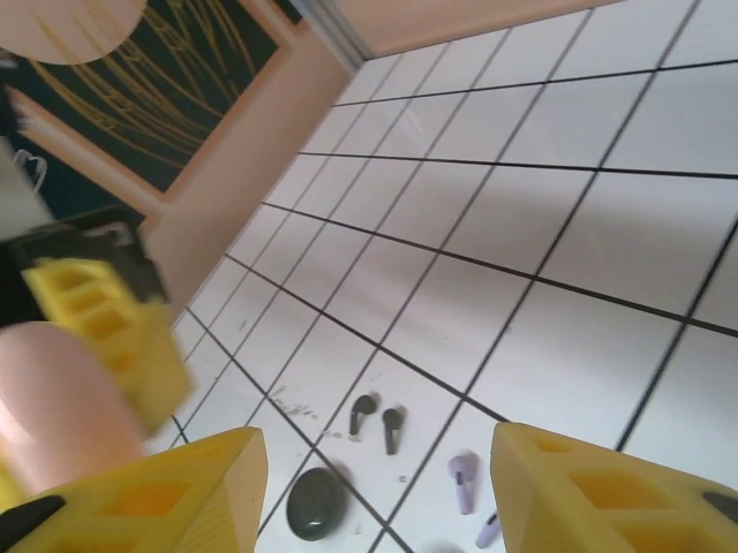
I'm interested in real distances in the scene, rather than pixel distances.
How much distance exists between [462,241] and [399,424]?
0.164m

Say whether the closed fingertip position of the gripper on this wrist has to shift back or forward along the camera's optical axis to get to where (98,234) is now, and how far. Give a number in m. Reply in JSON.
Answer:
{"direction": "forward", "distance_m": 0.059}

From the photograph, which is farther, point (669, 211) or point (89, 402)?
point (669, 211)

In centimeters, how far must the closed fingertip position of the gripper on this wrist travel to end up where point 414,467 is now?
23.9

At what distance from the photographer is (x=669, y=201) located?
29.5 cm

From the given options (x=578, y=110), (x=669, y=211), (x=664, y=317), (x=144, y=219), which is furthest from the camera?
(x=144, y=219)

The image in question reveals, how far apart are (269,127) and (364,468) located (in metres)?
0.612

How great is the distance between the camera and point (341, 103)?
739mm

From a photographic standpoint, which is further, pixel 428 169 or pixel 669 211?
pixel 428 169

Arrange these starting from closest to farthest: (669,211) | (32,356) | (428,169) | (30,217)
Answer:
(32,356) → (30,217) → (669,211) → (428,169)

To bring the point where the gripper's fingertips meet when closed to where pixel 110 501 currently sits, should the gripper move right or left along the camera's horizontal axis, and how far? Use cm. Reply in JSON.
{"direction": "left", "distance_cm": 4.0}

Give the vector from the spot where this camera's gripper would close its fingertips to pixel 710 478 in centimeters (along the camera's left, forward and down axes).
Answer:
(-15.8, 11.8, 5.8)

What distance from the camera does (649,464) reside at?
0.232ft

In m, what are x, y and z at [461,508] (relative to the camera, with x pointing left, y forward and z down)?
(-0.056, 0.272, 0.137)

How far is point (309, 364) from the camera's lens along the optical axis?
440mm

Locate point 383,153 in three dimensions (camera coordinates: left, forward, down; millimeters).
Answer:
(-18, 563, -158)

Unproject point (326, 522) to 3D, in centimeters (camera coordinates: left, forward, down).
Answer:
(2.9, 31.9, 17.0)

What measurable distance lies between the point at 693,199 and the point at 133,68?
2.280ft

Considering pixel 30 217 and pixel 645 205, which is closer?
pixel 30 217

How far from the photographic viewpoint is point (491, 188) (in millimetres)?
409

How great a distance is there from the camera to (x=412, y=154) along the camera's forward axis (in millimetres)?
523

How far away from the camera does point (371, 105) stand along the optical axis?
0.660m

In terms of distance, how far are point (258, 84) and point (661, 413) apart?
72.3 centimetres

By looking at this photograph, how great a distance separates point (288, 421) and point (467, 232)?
23.5cm

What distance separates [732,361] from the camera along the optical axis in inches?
9.03

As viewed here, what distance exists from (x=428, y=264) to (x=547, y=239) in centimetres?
10.7

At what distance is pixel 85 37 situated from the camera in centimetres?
60.3
